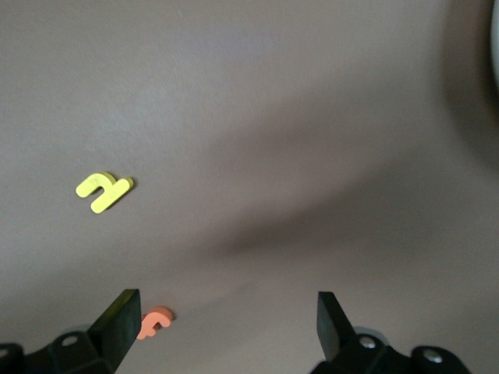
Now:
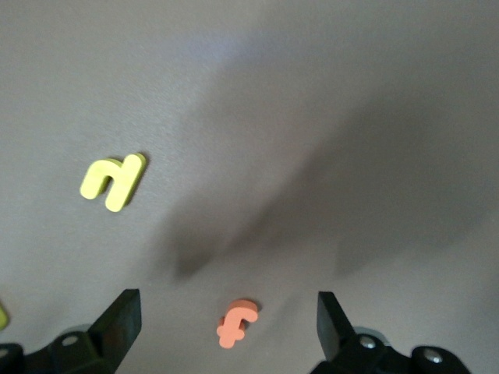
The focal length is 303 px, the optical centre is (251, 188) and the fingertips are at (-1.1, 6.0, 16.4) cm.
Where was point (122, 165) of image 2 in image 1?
[114, 184]
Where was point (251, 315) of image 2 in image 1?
[165, 322]
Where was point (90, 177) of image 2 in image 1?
[87, 182]
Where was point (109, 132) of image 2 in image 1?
[114, 154]
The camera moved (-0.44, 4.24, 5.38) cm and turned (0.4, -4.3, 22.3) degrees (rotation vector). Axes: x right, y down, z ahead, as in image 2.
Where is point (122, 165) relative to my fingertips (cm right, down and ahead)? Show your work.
In image 1: (114, 184)
Lens distortion: small
Corrected for the turn = (114, 184) rotated by (-0.4, 4.3, -22.3) degrees = (149, 233)
Disparity in y = 233 − 165 = 68 px
Pixels from centre = 233 − 188 = 45 px
Depth = (focal length × move down − pixels from centre × move ahead) / disparity = (303 × 4.24 − 45 × 5.38) / 68 = (1284.72 − 242.1) / 68 = 1042.62 / 68 = 15.3 cm
Right of the camera = (x − centre x) × depth / focal length = (122 − 251) × 15.3 / 303 = -6.5 cm
Down from the camera = (y − centre y) × depth / focal length = (165 − 188) × 15.3 / 303 = -1.2 cm
Offset = (right, down, depth) − fingertips = (-6.5, -1.2, 15.3) − (-1.1, 6.0, 16.4) = (-5.4, -7.2, -1.1) cm
Is that point where the fingertips would close? no
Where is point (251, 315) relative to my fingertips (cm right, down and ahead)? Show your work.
In image 1: (165, 322)
Lens distortion: small
Corrected for the turn = (165, 322) rotated by (-0.4, 4.3, -22.3) degrees = (245, 341)
Disparity in y = 341 − 315 = 26 px
Pixels from centre = 341 − 188 = 153 px
Depth = (focal length × move down − pixels from centre × move ahead) / disparity = (303 × 4.24 − 153 × 5.38) / 26 = (1284.72 − 823.14) / 26 = 461.58 / 26 = 17.8 cm
Right of the camera = (x − centre x) × depth / focal length = (251 − 251) × 17.8 / 303 = 0.0 cm
Down from the camera = (y − centre y) × depth / focal length = (315 − 188) × 17.8 / 303 = 7.5 cm
Offset = (right, down, depth) − fingertips = (0.0, 7.5, 17.8) − (-1.1, 6.0, 16.4) = (1.1, 1.5, 1.4) cm
Is that point where the fingertips would close? maybe
